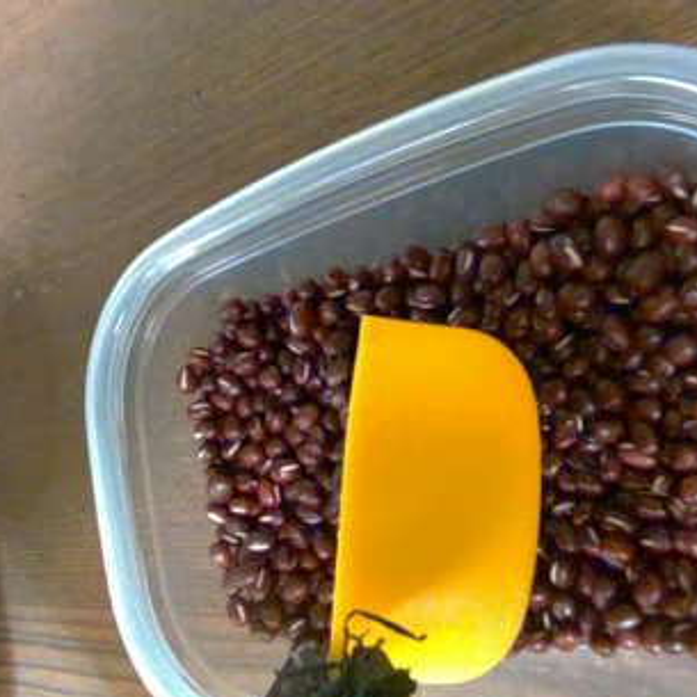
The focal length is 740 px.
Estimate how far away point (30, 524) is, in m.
0.320
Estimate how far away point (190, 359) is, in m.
0.186
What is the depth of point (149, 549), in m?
0.179
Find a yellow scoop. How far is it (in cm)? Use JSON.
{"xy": [442, 442], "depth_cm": 12.0}
